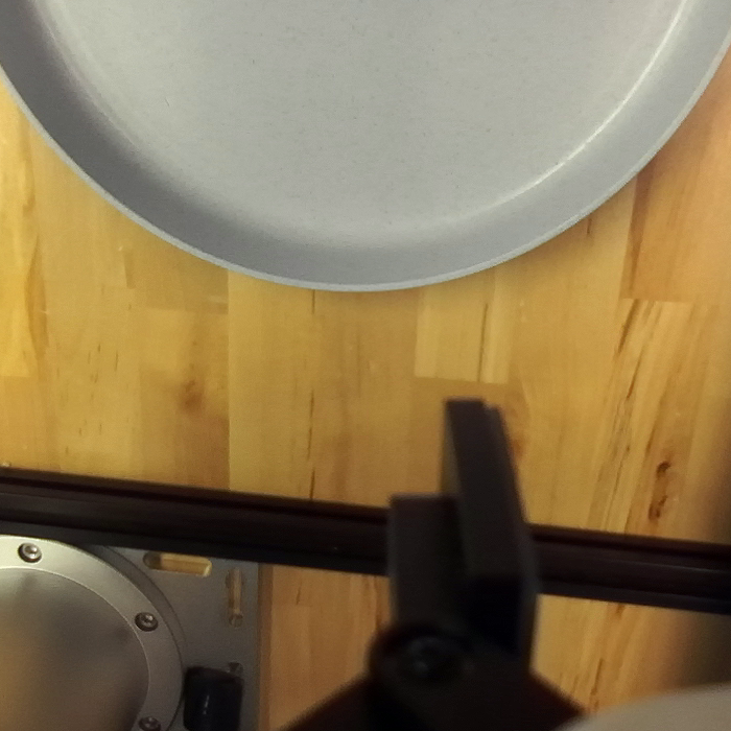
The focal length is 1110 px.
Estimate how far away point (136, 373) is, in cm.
42.9
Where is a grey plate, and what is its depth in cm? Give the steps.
Location: (360, 85)
Edge pixels: (19, 96), (697, 96)
Size in pixels = 697 − 19 = 678 px
Physical size ≈ 21.5 cm
Distance = focal length × physical size ÷ size in pixels = 1110 × 21.5 ÷ 678 = 35.2 cm
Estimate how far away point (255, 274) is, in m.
0.38
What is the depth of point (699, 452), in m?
0.42
